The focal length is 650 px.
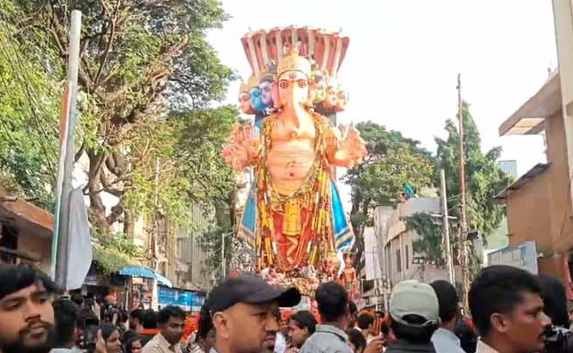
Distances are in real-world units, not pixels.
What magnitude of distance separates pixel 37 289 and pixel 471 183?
27136 mm

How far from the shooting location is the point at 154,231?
27.7 meters

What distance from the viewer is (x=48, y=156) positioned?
1448 cm

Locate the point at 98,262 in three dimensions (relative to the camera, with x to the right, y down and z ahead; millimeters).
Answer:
(-4749, 2169, 16313)

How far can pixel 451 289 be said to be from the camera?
3.73 meters

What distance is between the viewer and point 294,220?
20612mm

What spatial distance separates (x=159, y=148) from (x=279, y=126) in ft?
13.1

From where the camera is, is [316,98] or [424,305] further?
[316,98]

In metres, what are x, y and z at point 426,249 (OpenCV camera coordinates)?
(6.10, 3.18, 28.42)

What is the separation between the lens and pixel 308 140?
2073cm

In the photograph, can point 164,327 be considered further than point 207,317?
Yes

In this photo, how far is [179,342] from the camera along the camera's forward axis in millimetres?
5627

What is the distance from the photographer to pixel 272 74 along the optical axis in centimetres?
2327

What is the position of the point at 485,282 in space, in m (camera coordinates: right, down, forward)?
(0.73, 0.39, 2.38)

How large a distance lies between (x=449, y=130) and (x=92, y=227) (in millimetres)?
17725

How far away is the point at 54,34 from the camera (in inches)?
711

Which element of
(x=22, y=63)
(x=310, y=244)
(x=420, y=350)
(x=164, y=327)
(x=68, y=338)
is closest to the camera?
(x=420, y=350)

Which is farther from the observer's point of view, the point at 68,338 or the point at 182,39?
the point at 182,39

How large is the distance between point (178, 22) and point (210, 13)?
3.86 feet

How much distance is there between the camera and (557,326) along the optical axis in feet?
10.8

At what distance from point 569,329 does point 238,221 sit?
20583 millimetres

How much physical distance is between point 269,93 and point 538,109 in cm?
1043

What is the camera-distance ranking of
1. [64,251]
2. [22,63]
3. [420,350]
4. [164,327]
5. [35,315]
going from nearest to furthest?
[35,315], [420,350], [164,327], [64,251], [22,63]
